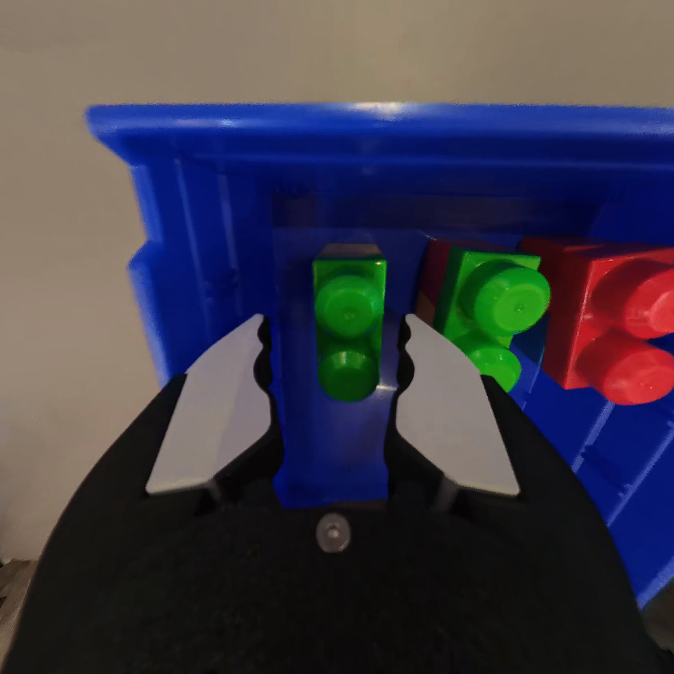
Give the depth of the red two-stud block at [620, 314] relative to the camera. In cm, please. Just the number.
10.7
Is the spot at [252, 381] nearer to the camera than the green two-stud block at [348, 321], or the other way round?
spot at [252, 381]
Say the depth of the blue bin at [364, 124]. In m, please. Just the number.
0.064
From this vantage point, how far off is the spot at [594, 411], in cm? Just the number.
15.8
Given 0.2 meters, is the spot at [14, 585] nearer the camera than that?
No
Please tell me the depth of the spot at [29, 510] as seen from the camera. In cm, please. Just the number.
30.8
